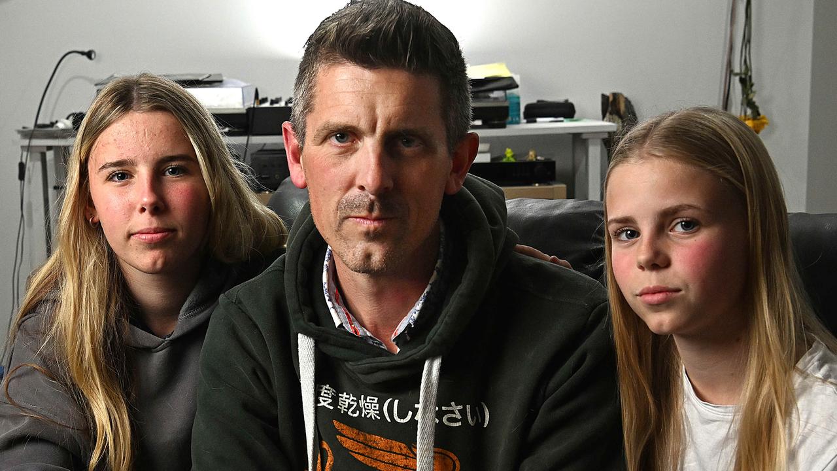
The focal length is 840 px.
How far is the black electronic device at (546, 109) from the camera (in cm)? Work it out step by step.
Endpoints: (522, 113), (575, 108)
Real size ≈ 22.6 cm
Size in pixels = sqrt((575 - 522)^2 + (113 - 108)^2) = 53 px
Distance from the camera = focal length * real size / size in pixels = 840 * 22.6 / 53 = 358.2 cm
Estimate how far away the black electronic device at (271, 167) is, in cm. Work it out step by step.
Endpoints: (269, 148), (269, 190)
Real size ≈ 16.2 cm
Size in pixels = 190 - 148 = 42 px
Distance from the camera = focal length * real size / size in pixels = 840 * 16.2 / 42 = 324.0 cm
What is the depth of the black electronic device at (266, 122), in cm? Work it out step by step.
Endpoints: (247, 118), (290, 118)
Real size ≈ 16.2 cm
Size in pixels = 290 - 247 = 43 px
Distance from the camera = focal length * real size / size in pixels = 840 * 16.2 / 43 = 316.5 cm
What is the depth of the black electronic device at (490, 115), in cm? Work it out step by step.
Endpoints: (471, 113), (509, 113)
Real size ≈ 14.3 cm
Size in pixels = 509 - 471 = 38 px
Distance from the camera = focal length * real size / size in pixels = 840 * 14.3 / 38 = 316.1 cm
